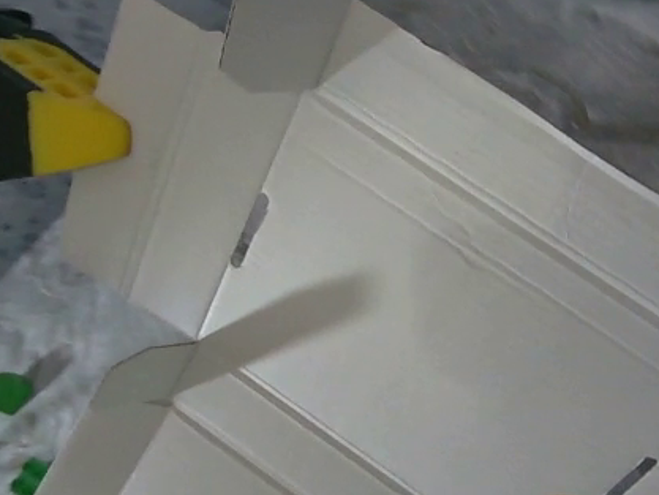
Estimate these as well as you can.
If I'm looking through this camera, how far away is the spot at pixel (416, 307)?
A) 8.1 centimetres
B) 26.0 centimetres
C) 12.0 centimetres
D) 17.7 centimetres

B) 26.0 centimetres

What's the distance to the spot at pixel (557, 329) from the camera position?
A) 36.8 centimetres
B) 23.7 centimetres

B) 23.7 centimetres

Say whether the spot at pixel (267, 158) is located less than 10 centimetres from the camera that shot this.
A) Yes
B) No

B) No

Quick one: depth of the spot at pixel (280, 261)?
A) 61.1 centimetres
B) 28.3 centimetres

B) 28.3 centimetres

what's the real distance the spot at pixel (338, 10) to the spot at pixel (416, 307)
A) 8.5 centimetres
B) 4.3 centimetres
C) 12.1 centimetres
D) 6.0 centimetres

C) 12.1 centimetres

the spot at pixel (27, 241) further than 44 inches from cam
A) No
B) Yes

A) No

